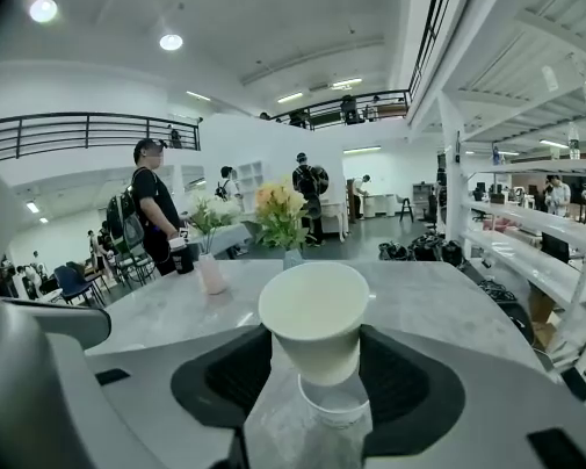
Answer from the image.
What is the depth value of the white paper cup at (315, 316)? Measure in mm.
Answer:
84 millimetres
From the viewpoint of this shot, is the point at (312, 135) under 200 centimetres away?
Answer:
No
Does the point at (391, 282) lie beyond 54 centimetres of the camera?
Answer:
No
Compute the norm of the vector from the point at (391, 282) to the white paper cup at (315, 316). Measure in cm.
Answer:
42.0 centimetres
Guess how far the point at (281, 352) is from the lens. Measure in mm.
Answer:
270 millimetres
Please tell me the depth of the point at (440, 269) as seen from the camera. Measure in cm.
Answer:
40.6 centimetres
